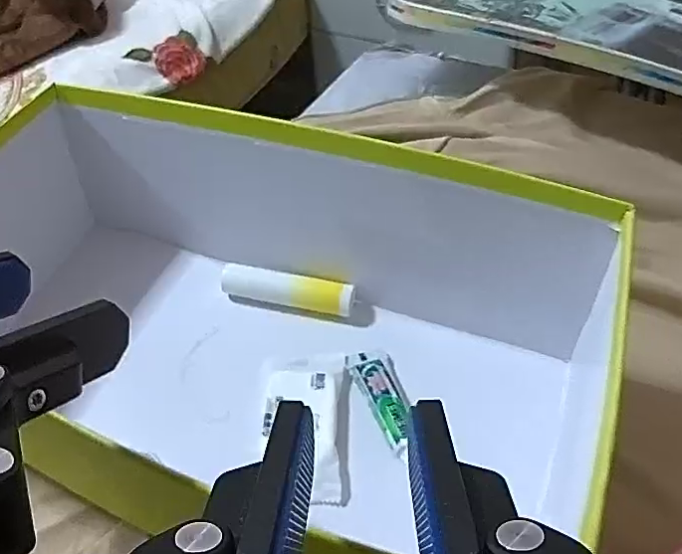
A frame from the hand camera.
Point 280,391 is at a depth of 254 mm.
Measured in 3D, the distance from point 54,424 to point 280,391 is 113 mm.
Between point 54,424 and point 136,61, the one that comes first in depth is point 54,424.
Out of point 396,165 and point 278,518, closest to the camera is point 278,518.
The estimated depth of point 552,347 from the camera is 265 mm.
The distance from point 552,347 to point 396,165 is 111 mm.
